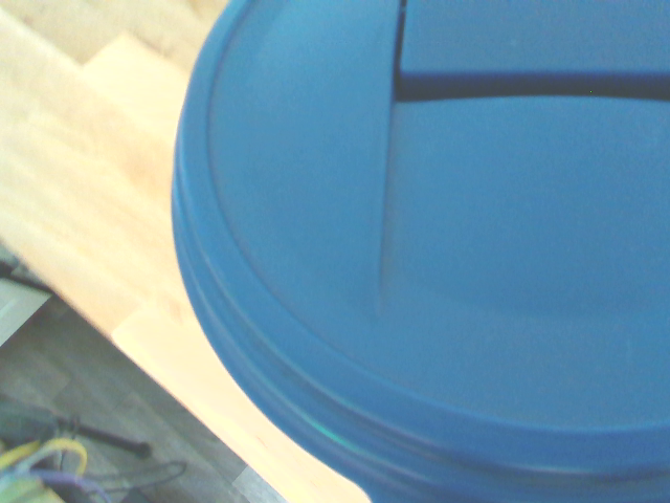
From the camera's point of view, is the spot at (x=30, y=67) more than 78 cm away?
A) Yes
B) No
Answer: B)
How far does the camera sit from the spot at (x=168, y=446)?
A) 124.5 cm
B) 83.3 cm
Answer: A)
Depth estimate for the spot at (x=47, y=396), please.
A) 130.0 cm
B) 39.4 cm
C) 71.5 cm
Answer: A)
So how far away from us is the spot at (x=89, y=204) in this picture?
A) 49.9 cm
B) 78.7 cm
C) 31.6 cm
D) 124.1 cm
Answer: A)
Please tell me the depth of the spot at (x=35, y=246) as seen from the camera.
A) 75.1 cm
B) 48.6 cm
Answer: B)
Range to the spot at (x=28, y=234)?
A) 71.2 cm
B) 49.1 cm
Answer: B)
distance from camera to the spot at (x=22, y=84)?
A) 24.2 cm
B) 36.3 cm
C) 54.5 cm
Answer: C)
